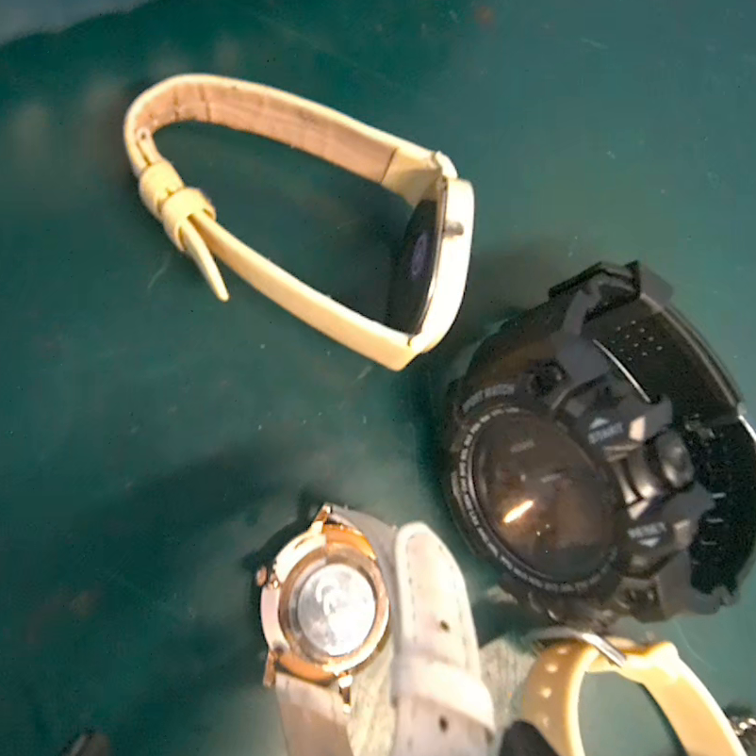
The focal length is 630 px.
In the photo, the black sport watch at pixel (x=605, y=453) appears, relative to the gold case at pixel (x=334, y=611), more to the right.
Which way the black sport watch at pixel (x=605, y=453) moves to reach the cream watch at pixel (x=290, y=208), left or right in the image: left.
Vertical direction in the photo, the black sport watch at pixel (x=605, y=453) to the gold case at pixel (x=334, y=611): down.
